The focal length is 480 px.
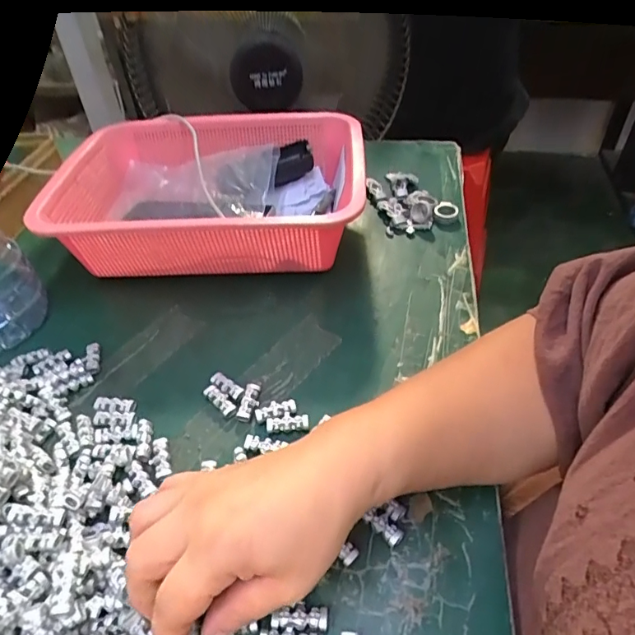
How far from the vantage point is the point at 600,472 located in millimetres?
211

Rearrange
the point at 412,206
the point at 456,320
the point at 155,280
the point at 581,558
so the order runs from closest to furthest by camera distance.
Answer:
the point at 581,558, the point at 456,320, the point at 155,280, the point at 412,206

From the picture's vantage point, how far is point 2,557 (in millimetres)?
266

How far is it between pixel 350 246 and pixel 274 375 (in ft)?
0.571

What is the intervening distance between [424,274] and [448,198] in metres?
0.132

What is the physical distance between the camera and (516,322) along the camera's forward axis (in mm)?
328

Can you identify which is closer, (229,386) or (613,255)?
(613,255)

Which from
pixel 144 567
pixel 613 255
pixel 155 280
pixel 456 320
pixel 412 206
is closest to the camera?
pixel 144 567

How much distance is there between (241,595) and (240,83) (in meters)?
0.596

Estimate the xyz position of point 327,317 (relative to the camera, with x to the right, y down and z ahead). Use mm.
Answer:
(9, 0, 426)

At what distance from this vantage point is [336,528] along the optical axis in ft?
0.752

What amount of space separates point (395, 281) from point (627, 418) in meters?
0.259

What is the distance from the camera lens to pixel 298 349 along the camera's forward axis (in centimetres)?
39.9

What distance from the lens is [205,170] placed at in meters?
0.522

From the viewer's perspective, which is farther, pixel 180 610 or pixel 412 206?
pixel 412 206

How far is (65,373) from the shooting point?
0.380 meters

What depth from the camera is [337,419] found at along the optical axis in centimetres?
28.0

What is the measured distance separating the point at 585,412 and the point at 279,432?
0.192 meters

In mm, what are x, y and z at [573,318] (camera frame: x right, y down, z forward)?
(151, 1, 286)

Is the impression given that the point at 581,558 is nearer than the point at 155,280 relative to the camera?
Yes

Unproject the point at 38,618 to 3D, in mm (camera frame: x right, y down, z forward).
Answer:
(-138, 148, 239)

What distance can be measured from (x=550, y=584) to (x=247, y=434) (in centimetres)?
20.2

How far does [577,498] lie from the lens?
21.9 centimetres
